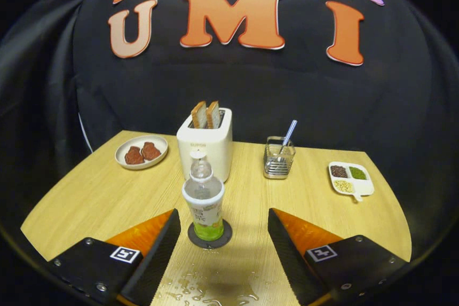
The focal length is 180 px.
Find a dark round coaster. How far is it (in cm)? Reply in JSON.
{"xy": [216, 243], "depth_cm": 27.9}
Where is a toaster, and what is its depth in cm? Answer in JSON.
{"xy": [209, 139], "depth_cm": 36.0}
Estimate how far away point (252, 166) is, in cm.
51.1
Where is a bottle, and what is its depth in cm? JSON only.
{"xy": [204, 187], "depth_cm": 19.6}
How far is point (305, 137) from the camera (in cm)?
61.0
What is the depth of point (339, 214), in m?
0.322
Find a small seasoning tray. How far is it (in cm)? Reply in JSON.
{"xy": [351, 181], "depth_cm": 39.5}
